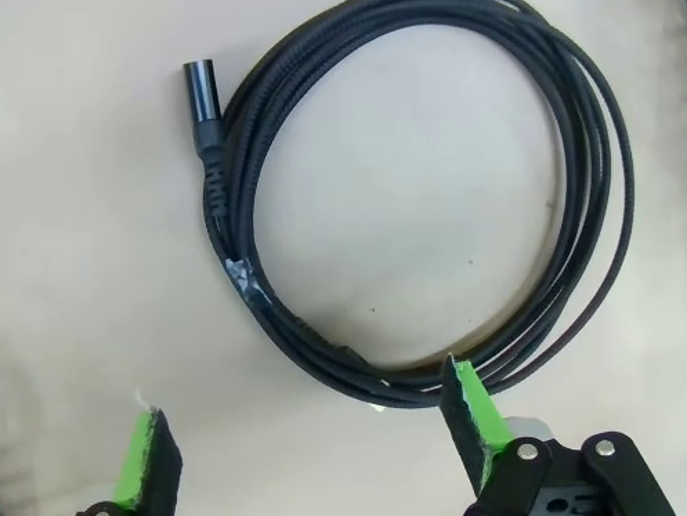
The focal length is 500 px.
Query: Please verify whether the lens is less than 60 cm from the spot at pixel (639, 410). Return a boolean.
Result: true
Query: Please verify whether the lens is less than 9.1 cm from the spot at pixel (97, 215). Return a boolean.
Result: false
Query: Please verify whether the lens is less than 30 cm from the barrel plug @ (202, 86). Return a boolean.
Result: true
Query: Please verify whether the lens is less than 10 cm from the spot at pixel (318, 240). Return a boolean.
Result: false
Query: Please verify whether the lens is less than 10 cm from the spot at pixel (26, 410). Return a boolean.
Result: false
